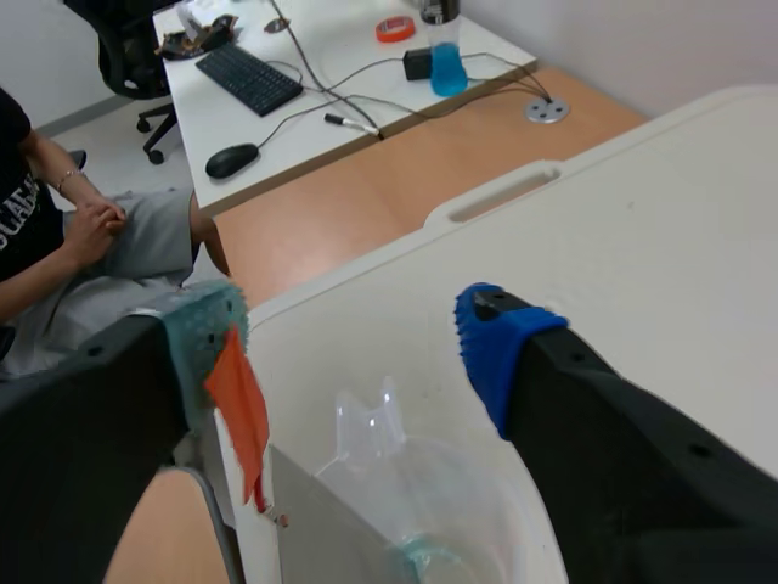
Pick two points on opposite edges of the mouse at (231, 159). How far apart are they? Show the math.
True span ≈ 10.1 cm
Endpoints: (208, 173), (255, 146)
Apparent span = √((255 − 208)² + (173 − 146)²) = 54 px
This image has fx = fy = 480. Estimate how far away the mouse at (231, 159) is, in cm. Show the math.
Distance = focal length × true span ÷ apparent span = 480 × 10.1 ÷ 54 = 89.8 cm
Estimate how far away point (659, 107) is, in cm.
71.5
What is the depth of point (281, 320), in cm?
35.9
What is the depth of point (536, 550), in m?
0.239
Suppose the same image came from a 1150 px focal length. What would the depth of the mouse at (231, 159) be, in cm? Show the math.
Distance = focal length × true span ÷ apparent span = 1150 × 10.1 ÷ 54 = 215.1 cm
